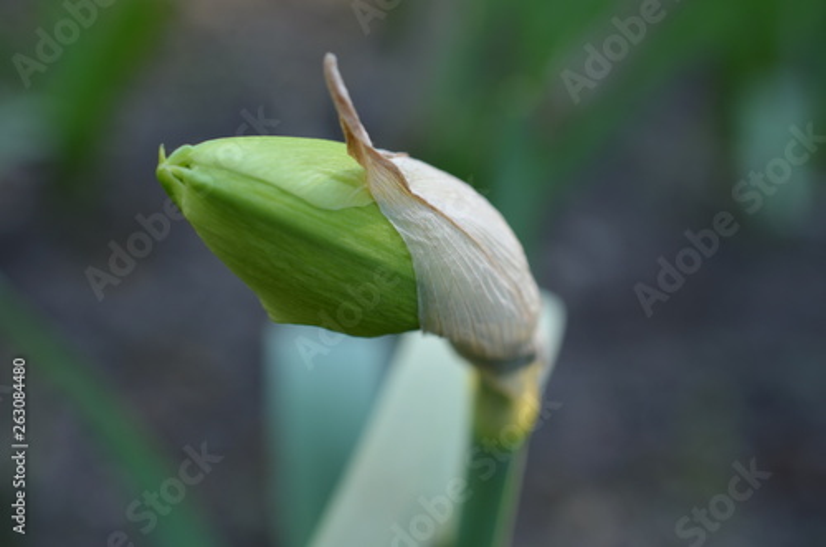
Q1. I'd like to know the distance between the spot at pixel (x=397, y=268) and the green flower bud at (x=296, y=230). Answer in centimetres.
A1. 1.2 cm.

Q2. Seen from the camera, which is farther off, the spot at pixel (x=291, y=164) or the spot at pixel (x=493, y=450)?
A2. The spot at pixel (x=493, y=450).

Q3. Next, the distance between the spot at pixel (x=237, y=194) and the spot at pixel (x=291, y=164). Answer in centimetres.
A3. 0.7 cm.

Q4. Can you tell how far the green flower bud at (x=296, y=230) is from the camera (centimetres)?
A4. 15.7 cm.

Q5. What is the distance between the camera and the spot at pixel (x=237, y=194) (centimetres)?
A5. 15.5 cm.

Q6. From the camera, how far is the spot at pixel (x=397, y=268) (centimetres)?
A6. 16.2 cm.

